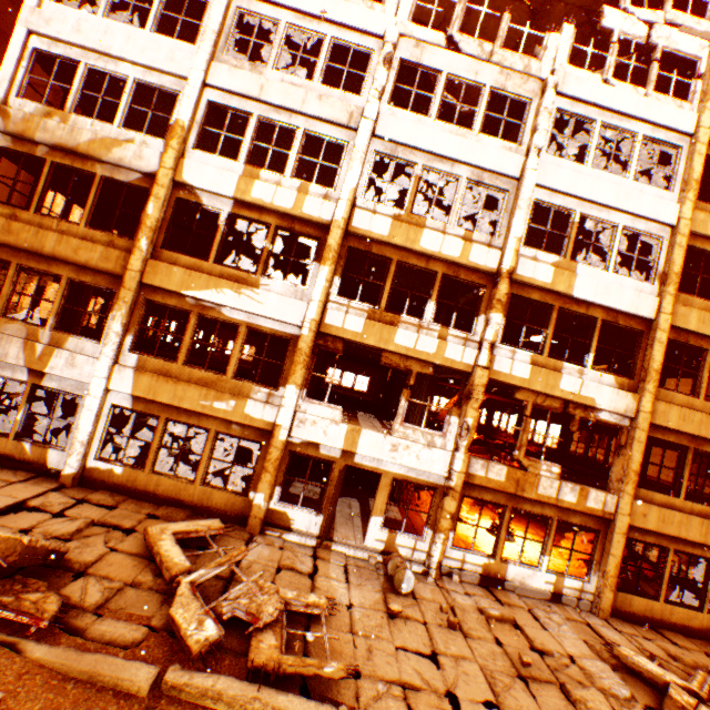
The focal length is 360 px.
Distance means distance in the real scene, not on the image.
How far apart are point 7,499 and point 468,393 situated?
37.3 feet

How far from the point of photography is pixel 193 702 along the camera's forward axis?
4.59 meters

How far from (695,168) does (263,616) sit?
16333 millimetres

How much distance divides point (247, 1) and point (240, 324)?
9.59 metres

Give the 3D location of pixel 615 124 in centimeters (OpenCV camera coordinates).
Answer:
(807, -714, 1102)

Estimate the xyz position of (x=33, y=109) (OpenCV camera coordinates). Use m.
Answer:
(-8.99, -6.88, 9.94)

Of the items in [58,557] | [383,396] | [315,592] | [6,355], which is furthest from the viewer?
[383,396]

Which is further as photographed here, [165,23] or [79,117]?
[165,23]

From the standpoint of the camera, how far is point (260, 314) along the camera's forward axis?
990cm

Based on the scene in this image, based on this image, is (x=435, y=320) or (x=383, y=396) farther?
(x=383, y=396)

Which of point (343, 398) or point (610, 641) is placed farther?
point (343, 398)

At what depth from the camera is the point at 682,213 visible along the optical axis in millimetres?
10773

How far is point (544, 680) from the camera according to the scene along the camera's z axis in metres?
6.76

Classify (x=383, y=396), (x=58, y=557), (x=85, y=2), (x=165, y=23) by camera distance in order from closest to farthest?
(x=58, y=557)
(x=165, y=23)
(x=85, y=2)
(x=383, y=396)

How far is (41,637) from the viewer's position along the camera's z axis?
488 centimetres

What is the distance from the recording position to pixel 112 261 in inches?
383

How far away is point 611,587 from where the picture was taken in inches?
395

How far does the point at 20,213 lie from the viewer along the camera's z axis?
976 centimetres

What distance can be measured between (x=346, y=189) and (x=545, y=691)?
12.0m

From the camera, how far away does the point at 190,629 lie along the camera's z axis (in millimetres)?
5383

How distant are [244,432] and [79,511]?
3994 millimetres

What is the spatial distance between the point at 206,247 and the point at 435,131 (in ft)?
38.9

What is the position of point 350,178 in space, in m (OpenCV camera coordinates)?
(-0.14, -5.03, 10.09)
